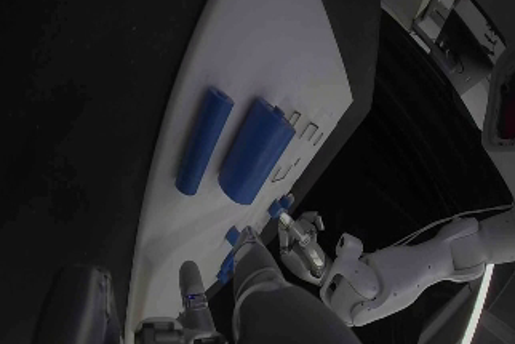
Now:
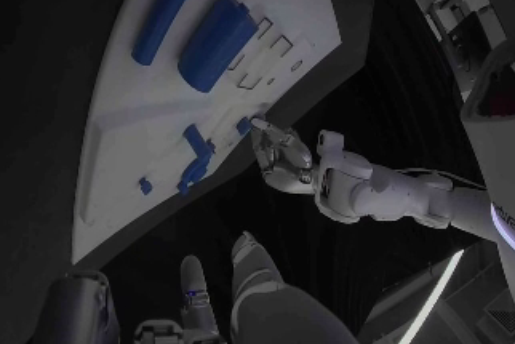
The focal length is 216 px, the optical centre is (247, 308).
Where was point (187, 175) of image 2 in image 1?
[226, 264]
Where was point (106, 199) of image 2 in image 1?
[157, 313]
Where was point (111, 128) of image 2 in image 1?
[160, 257]
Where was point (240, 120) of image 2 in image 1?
[271, 204]
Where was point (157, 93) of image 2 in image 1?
[199, 208]
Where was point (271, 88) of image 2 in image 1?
[297, 168]
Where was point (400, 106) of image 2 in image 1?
[408, 133]
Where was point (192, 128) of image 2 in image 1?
[232, 230]
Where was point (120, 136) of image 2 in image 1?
[170, 260]
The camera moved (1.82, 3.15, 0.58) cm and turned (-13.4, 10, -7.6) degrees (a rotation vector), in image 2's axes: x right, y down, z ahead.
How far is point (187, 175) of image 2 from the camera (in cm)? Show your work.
In image 1: (226, 264)
Lens distortion: too large to triangulate
Depth by eye ≈ 34.1 cm
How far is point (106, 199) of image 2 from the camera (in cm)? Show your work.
In image 1: (157, 313)
Lens distortion: too large to triangulate
Depth by eye ≈ 18.0 cm
